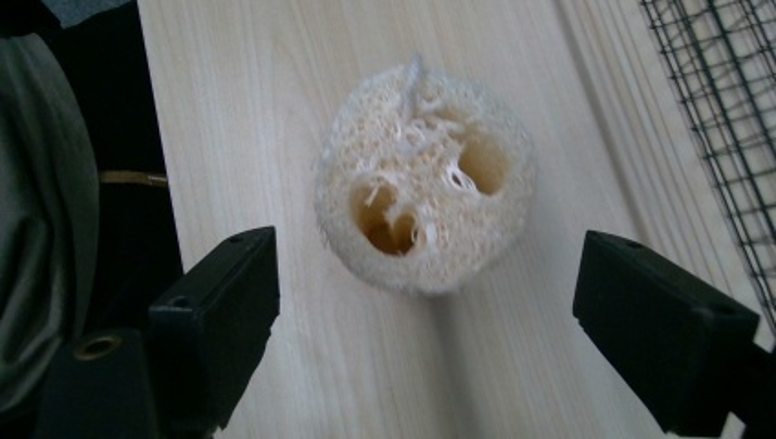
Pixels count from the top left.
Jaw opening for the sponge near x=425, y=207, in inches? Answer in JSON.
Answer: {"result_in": 2.3}
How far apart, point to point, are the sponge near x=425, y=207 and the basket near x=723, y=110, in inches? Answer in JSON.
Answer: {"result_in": 6.5}
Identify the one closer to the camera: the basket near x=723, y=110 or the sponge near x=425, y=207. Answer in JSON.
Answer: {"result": "sponge"}
